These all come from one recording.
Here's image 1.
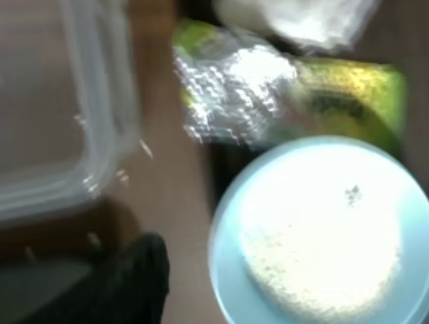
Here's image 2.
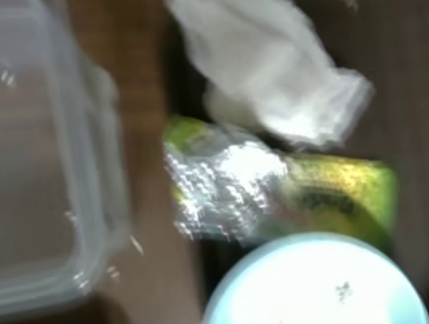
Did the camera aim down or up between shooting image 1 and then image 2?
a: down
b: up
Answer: b
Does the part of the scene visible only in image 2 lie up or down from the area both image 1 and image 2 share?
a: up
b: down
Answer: a
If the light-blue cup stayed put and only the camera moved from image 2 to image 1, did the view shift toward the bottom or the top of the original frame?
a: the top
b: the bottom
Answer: b
